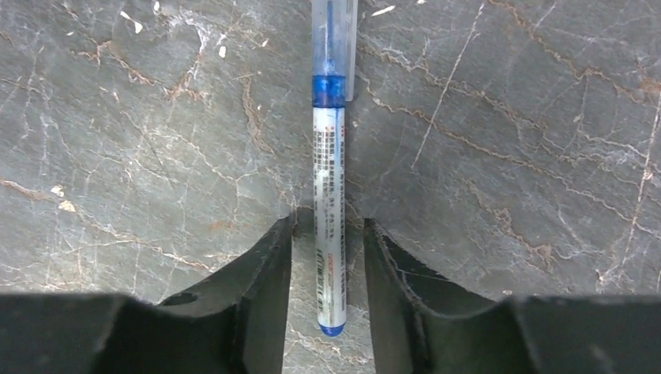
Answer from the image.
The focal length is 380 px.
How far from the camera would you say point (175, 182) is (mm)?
152 mm
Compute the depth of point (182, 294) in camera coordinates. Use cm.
8 cm
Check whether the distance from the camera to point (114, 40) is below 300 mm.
Yes
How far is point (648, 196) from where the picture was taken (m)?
0.15 m
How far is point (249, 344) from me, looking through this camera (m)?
0.07 m
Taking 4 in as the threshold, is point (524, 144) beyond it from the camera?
Yes
